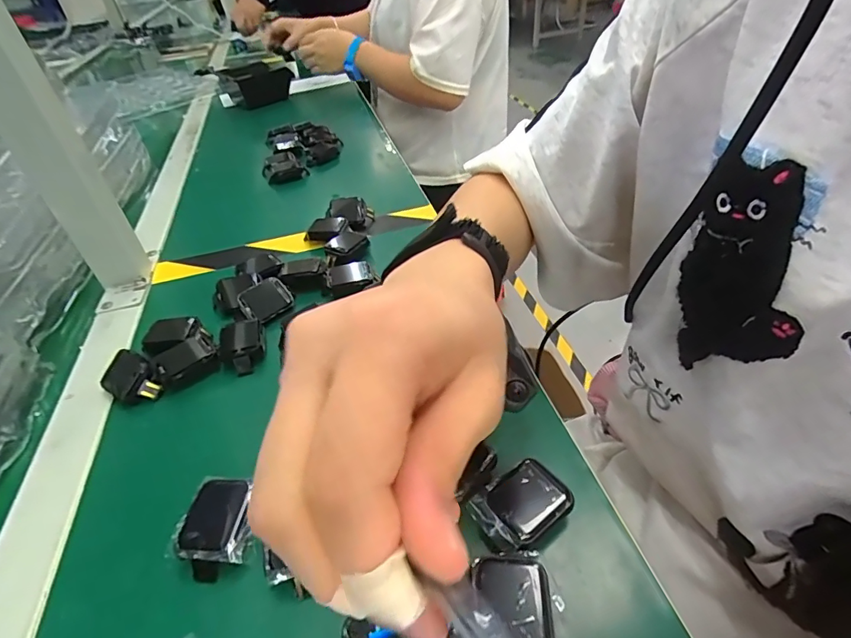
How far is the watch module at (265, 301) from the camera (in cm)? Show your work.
Endpoints: (241, 314), (287, 288)
Actual size ≈ 4.6 cm
Apparent size = √((287 − 241)² + (314 − 288)²) = 53 px
Focal length ≈ 460 px
Distance = focal length × actual size / apparent size = 460 × 4.6 / 53 = 39.9 cm
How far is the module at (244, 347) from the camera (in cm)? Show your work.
Endpoints: (242, 320), (242, 376)
Actual size ≈ 4.3 cm
Apparent size = 376 − 320 = 56 px
Distance = focal length × actual size / apparent size = 460 × 4.3 / 56 = 35.3 cm
